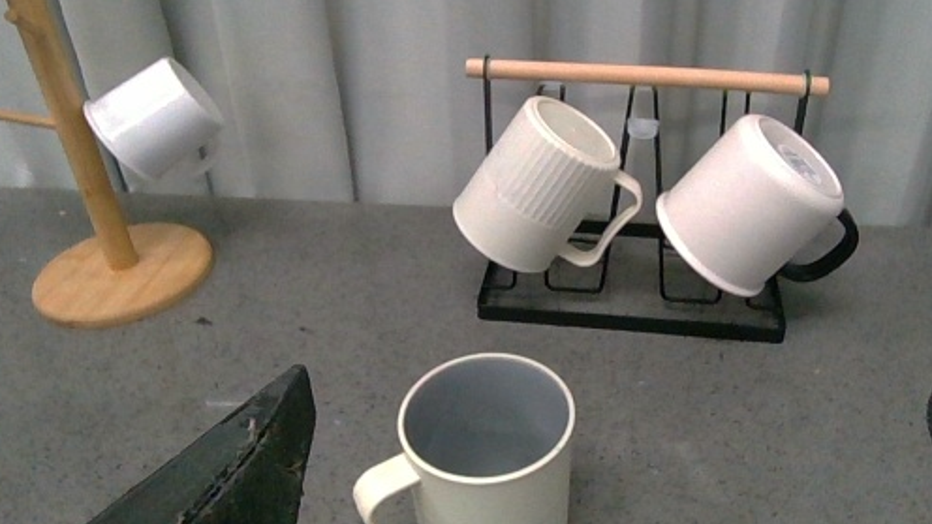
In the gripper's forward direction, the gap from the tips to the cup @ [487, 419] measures 9 inches.
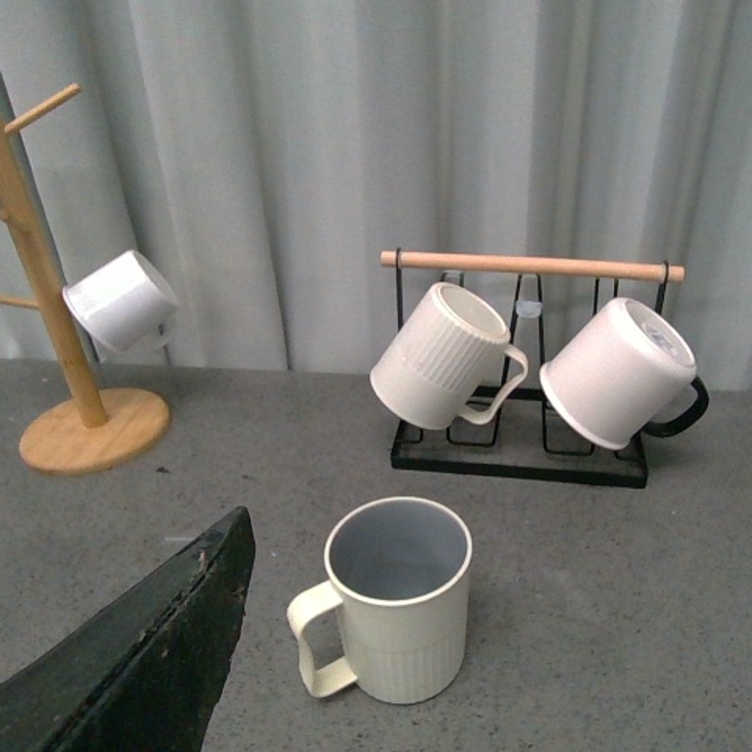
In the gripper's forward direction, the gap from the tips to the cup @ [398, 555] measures 9 inches.
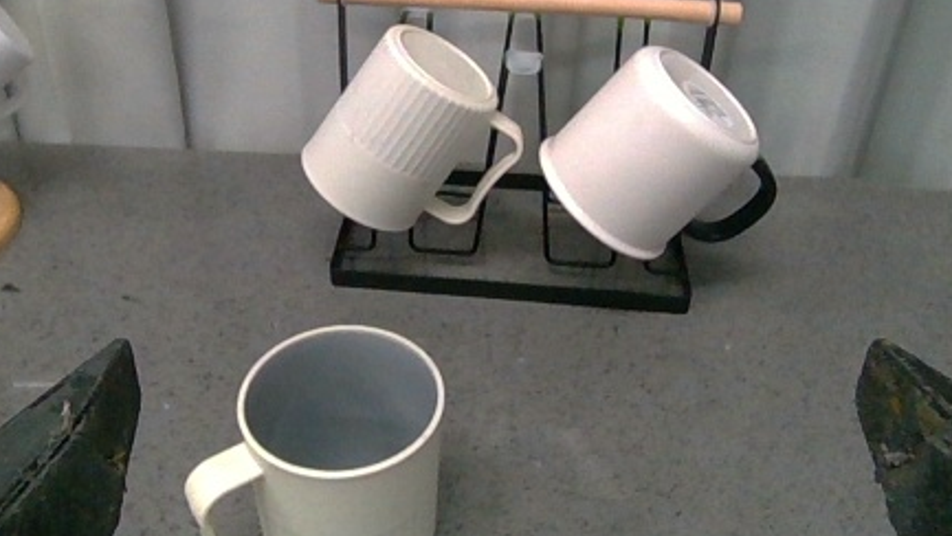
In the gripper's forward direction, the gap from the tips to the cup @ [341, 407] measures 9 inches.
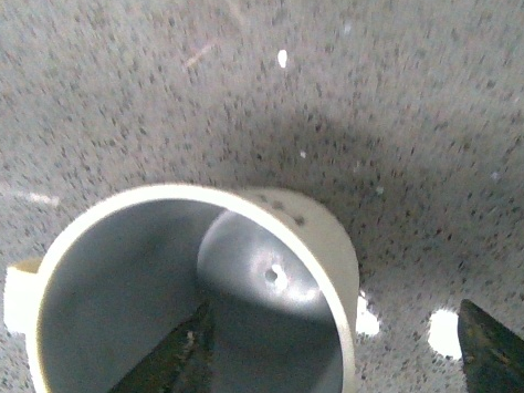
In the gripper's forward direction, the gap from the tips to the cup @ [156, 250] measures 2 inches.
